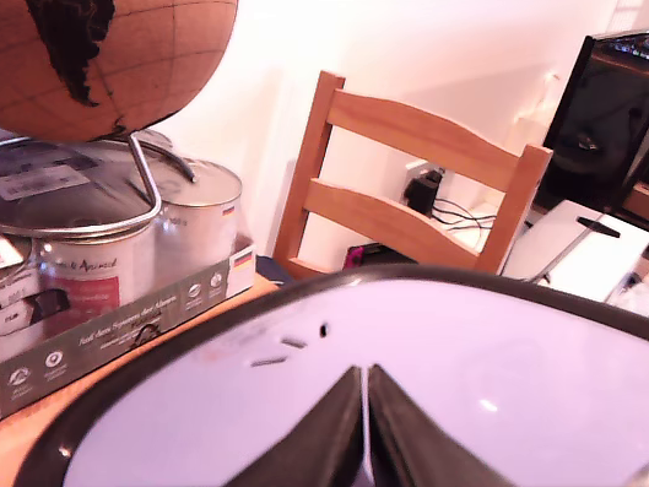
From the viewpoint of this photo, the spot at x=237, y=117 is 76 centimeters away.
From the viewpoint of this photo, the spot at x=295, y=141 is 88 centimeters away.
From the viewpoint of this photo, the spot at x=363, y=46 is 90 centimeters away.
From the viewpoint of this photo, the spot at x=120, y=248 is 42 centimeters away.
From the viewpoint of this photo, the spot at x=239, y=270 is 56 centimeters away.
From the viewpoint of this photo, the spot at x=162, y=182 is 50 centimeters away.
